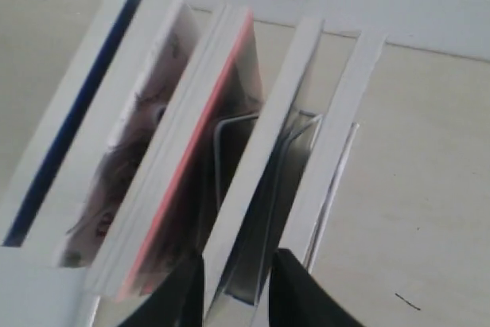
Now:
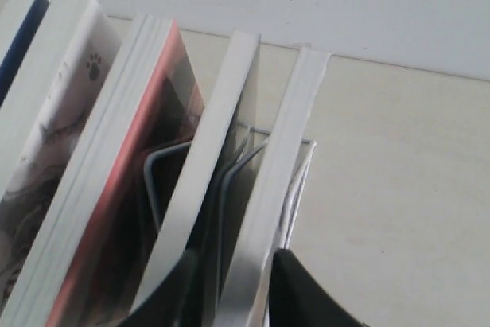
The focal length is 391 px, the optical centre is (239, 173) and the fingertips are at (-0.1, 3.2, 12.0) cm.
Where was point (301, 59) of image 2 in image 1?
[357, 46]
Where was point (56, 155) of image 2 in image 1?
[143, 120]
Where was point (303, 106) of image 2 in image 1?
[356, 90]
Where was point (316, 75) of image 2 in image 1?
[370, 61]
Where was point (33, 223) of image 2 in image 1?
[122, 175]
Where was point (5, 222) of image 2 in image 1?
[105, 171]
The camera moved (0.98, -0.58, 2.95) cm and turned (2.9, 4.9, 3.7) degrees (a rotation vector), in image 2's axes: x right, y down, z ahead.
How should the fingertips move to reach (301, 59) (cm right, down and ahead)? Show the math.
Match in image 1: (357, 46)
Lens distortion: small, but the parallax is too slight for a reliable depth
Depth by eye ≈ 15.1 cm
Right of the camera = (x − centre x) × depth ÷ focal length = (301 − 239) × 15.1 ÷ 391 = 2.4 cm
Down from the camera = (y − centre y) × depth ÷ focal length = (59 − 173) × 15.1 ÷ 391 = -4.4 cm
Offset = (right, down, depth) − fingertips = (2.4, -4.4, 15.1) − (-0.1, 3.2, 12.0) = (2.5, -7.6, 3.1) cm
Between the fingers? no
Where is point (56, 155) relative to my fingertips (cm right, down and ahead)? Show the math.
Match in image 1: (143, 120)
Lens distortion: small
Without the rotation = (143, 120) rotated by (-2.9, -4.9, -3.7) degrees = (105, 146)
Shift in x = 105 − 56 = 49 px
Pixels from centre = 105 − 239 = -134 px
Depth = (focal length × move right − pixels from centre × move ahead) ÷ shift = (391 × 0.98 − (-134) × 2.95) ÷ 49 = (383.18 − (-395.3)) ÷ 49 = 778.48 ÷ 49 = 15.9 cm
Right of the camera = (x − centre x) × depth ÷ focal length = (56 − 239) × 15.9 ÷ 391 = -7.4 cm
Down from the camera = (y − centre y) × depth ÷ focal length = (155 − 173) × 15.9 ÷ 391 = -0.7 cm
Offset = (right, down, depth) − fingertips = (-7.4, -0.7, 15.9) − (-0.1, 3.2, 12.0) = (-7.3, -3.9, 3.9) cm
Between the fingers? no
